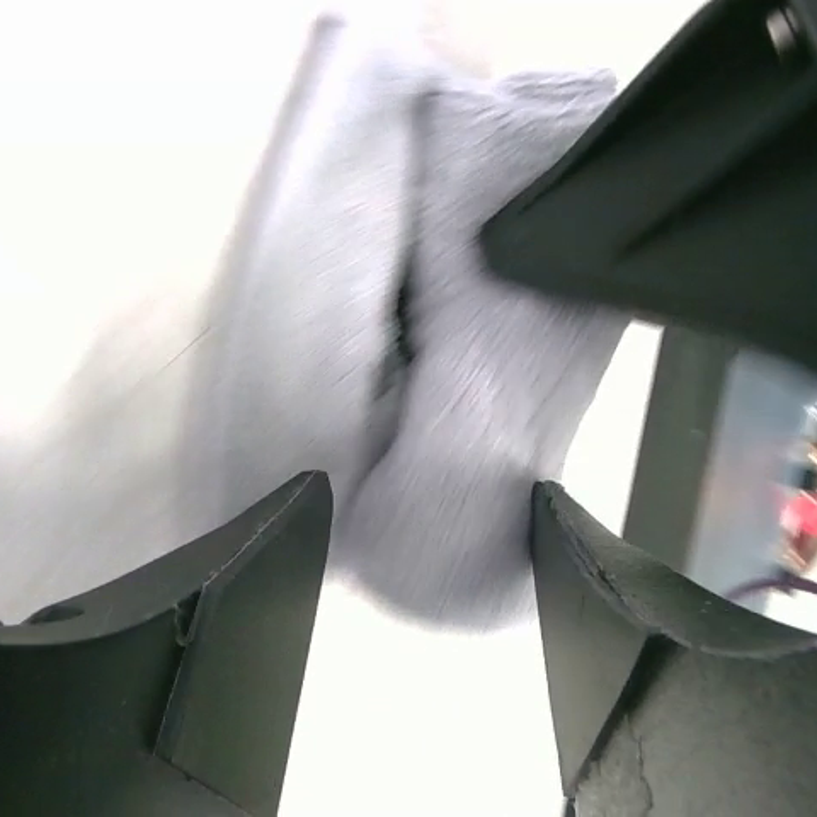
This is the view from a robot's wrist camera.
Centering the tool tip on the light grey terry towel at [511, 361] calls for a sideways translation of 0.018 m to the right.
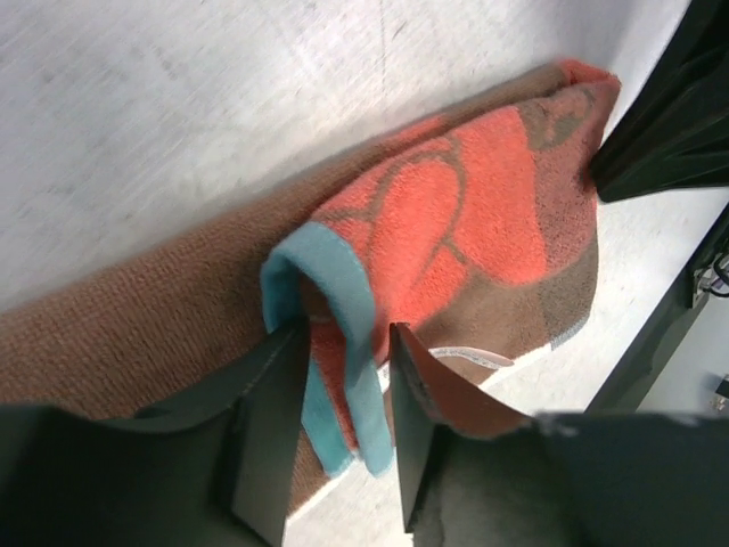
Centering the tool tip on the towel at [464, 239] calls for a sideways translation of 0.043 m to the right.
